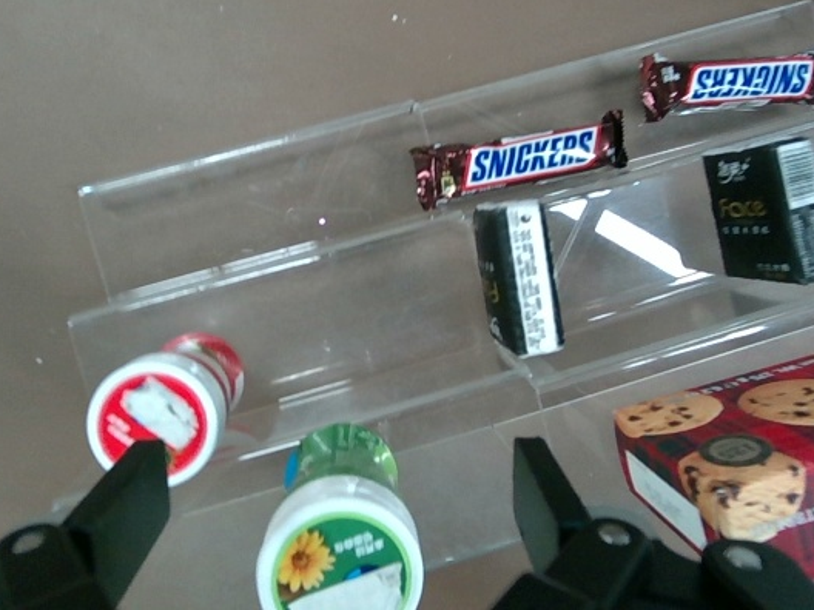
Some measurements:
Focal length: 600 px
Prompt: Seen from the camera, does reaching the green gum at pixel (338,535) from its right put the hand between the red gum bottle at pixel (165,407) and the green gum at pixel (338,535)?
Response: no

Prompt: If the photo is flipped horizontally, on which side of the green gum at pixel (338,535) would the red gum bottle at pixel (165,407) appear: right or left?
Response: right

